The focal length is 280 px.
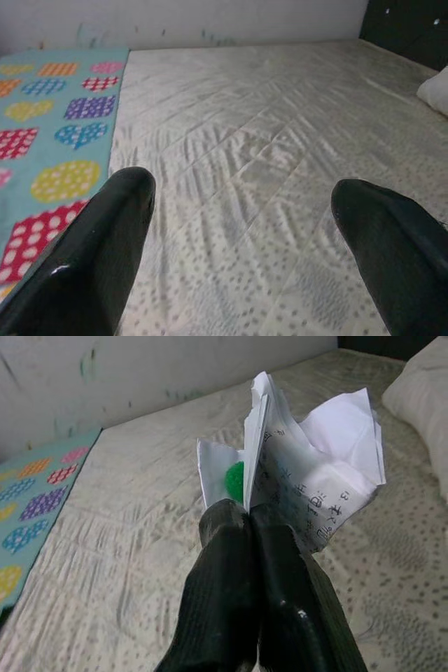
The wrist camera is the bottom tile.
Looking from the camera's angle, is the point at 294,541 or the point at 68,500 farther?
the point at 68,500

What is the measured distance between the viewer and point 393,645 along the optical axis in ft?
1.09

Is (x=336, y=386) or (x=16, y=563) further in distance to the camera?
(x=336, y=386)

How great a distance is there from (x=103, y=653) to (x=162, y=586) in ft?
0.42

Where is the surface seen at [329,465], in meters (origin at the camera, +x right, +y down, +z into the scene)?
(0.040, -0.014, 0.105)

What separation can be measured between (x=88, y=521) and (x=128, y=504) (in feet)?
0.37

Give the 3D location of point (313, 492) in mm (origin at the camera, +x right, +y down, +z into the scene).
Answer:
(35, -4, 109)

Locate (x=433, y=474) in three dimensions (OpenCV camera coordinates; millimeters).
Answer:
(402, -56, 541)

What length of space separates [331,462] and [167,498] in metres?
0.65

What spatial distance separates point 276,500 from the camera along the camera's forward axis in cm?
11.9

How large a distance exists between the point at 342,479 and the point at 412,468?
22.84 inches

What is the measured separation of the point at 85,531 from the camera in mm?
709

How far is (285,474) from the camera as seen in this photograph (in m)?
0.12

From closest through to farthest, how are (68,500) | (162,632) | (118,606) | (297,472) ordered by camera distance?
(297,472) → (162,632) → (118,606) → (68,500)

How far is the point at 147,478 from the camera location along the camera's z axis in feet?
2.76

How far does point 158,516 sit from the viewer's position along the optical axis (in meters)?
0.67

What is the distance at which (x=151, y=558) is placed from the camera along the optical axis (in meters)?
0.56

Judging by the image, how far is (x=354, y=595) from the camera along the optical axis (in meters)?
0.39

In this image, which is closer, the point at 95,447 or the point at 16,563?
the point at 16,563

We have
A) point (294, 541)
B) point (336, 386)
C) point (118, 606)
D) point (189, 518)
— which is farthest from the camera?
point (336, 386)

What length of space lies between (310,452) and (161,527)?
558 mm

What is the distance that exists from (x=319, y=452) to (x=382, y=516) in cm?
44.9

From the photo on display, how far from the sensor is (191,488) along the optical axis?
2.389 feet
